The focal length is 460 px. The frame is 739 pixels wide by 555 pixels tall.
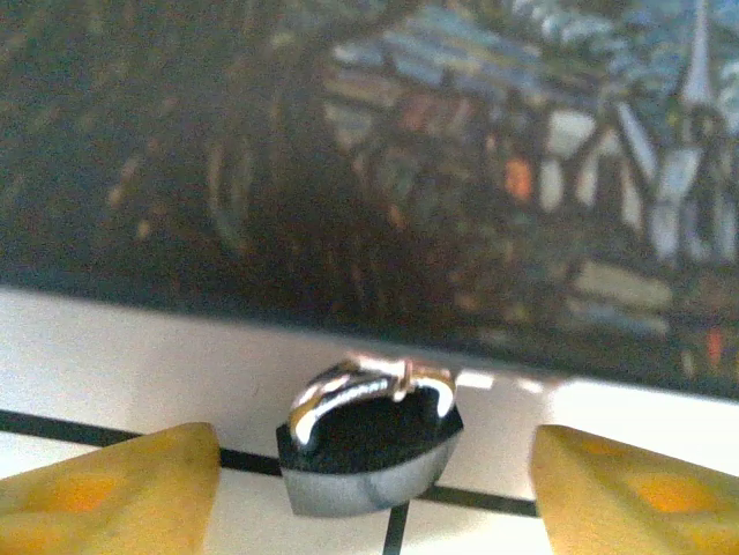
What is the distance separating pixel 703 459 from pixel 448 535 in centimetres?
7.3

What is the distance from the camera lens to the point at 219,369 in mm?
98

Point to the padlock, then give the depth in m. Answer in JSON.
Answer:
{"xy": [364, 474], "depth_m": 0.080}

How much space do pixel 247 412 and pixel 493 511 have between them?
62 millimetres

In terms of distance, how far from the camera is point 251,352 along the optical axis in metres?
0.100

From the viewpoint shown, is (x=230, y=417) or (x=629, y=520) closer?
(x=629, y=520)

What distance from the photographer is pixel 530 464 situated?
0.096m

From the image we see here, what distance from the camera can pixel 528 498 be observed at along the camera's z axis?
10.9 cm

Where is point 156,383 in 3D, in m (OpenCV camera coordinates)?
(-0.044, 0.022, 0.095)

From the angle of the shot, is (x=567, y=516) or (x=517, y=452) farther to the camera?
(x=517, y=452)

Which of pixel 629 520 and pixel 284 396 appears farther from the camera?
pixel 284 396

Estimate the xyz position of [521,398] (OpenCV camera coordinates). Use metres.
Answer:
(0.038, 0.029, 0.111)

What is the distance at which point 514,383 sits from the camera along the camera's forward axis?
0.365ft

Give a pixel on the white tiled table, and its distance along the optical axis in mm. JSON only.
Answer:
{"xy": [140, 360], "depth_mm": 95}

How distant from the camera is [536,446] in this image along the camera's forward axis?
0.092 m

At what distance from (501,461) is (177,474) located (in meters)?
0.072

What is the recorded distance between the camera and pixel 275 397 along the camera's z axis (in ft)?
0.327

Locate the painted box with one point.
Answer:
[462, 174]

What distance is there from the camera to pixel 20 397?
0.294 feet
